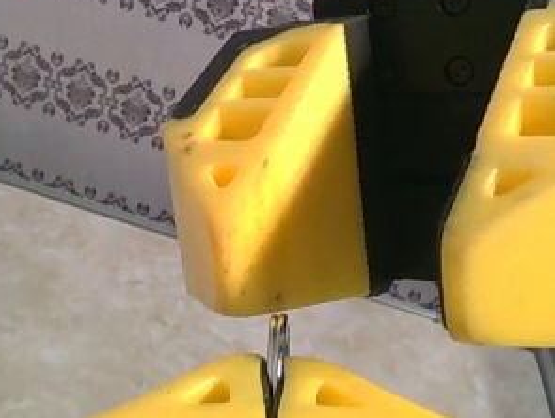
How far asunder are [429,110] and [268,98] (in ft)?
0.160

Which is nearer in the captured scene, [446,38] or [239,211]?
[239,211]

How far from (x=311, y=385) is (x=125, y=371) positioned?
18.53 inches

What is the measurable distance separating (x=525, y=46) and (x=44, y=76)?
2.259 feet

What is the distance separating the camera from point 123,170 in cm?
77.4

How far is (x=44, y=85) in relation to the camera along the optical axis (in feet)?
2.441

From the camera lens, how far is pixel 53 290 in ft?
1.917

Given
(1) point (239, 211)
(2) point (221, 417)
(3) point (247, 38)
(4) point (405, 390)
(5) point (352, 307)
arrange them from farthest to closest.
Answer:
(5) point (352, 307), (4) point (405, 390), (3) point (247, 38), (1) point (239, 211), (2) point (221, 417)

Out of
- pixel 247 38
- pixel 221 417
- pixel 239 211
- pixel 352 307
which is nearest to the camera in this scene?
pixel 221 417

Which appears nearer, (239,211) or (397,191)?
(239,211)

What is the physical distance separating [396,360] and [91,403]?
0.254 metres

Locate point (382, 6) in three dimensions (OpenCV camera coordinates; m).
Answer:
(0.023, -0.045, 0.161)

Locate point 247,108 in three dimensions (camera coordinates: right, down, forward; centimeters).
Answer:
(-0.5, -1.8, 12.9)

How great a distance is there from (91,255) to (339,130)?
0.525 metres

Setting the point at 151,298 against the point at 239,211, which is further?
the point at 151,298

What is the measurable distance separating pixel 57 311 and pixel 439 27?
470 mm

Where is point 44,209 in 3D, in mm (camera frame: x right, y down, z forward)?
(-213, 0, 677)

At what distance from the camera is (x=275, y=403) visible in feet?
0.265

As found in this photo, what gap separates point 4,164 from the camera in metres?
0.793

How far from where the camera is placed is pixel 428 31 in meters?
0.158

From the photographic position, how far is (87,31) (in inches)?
27.99

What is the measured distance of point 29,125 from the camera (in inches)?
30.20

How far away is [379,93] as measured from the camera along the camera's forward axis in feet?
0.538
